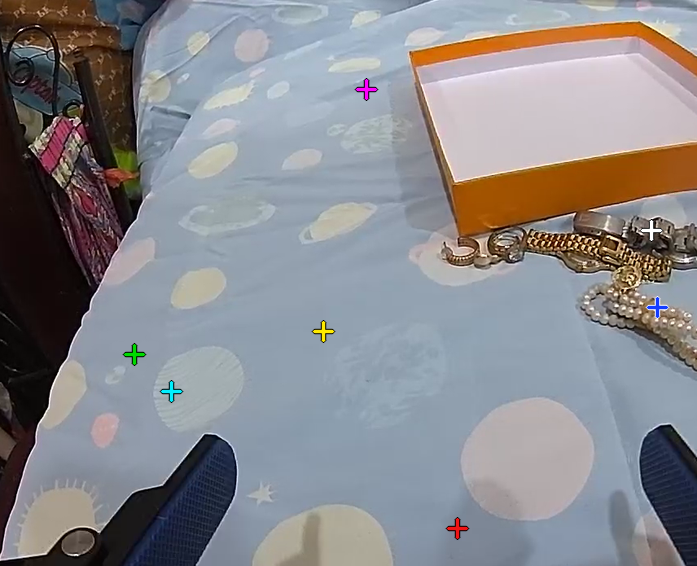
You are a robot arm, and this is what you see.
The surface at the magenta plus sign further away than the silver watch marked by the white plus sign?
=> Yes.
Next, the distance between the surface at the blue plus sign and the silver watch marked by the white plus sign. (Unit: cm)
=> 5.1 centimeters.
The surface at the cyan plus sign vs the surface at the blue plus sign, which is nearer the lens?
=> The surface at the blue plus sign.
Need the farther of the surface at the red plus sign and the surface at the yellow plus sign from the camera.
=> The surface at the yellow plus sign.
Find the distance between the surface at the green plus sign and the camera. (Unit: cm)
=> 25.8 centimeters.
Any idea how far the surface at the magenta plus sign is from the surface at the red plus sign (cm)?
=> 35.3 centimeters.
